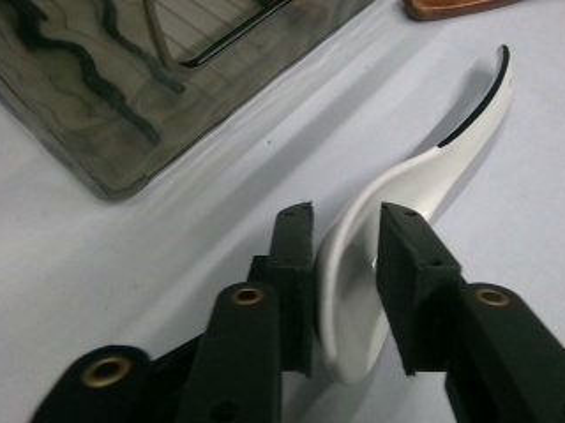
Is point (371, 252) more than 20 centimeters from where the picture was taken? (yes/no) No
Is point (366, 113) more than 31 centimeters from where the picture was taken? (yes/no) No
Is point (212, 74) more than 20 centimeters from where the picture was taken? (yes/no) No
